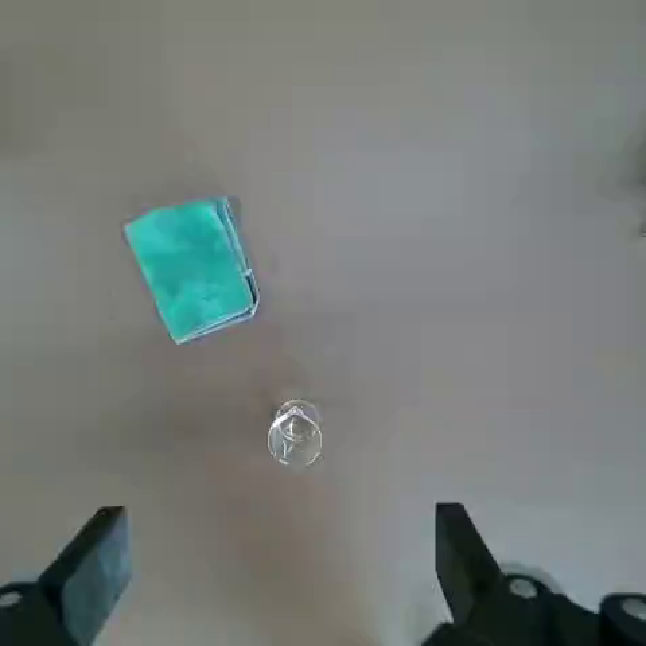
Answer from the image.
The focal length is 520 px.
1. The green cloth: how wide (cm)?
11.2
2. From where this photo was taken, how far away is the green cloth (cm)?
58.4
